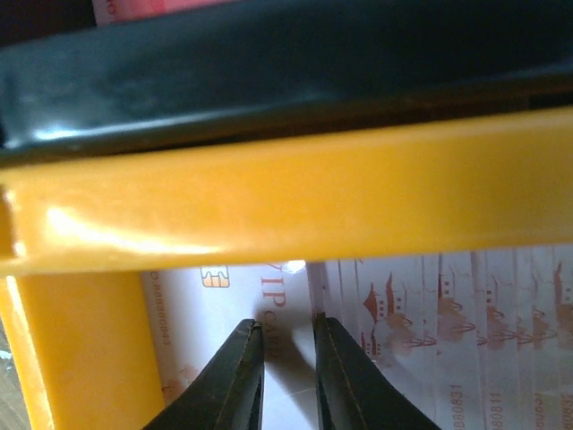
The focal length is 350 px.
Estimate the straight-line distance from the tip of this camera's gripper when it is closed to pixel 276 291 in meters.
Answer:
0.013

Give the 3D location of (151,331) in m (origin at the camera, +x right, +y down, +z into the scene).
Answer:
(-0.042, 0.035, 0.107)

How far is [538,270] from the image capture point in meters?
0.087

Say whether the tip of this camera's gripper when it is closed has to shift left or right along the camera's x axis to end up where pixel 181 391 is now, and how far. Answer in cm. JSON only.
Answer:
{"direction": "left", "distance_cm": 3.4}

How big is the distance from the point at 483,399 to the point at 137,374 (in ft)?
0.322

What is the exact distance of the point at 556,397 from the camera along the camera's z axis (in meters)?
0.093

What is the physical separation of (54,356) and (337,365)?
6.3cm

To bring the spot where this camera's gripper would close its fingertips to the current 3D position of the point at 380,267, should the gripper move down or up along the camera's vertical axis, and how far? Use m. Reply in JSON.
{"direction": "up", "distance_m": 0.019}

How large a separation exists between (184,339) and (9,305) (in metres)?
0.046

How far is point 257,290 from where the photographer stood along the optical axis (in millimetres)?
98

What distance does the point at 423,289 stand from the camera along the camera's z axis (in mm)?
92

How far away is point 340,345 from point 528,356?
2.21 inches

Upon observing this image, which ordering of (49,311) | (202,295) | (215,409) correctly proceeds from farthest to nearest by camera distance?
(202,295) → (49,311) → (215,409)

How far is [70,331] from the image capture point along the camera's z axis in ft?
0.267

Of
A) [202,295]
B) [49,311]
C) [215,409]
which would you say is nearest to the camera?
[215,409]

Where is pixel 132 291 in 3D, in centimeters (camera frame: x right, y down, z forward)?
(-4.5, 2.2, 10.1)

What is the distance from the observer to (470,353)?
0.093m

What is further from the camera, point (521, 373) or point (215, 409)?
point (521, 373)

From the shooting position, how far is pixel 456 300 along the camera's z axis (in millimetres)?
91

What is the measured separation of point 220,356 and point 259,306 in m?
0.029

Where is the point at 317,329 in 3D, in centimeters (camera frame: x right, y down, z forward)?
(0.7, 2.8, 8.8)

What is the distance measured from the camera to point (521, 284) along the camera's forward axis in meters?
0.088

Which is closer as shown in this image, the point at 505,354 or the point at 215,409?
the point at 215,409

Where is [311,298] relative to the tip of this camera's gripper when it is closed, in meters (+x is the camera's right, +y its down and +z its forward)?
(0.006, -0.010, 0.001)

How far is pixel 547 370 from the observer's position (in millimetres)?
92

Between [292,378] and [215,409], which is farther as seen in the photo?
[292,378]
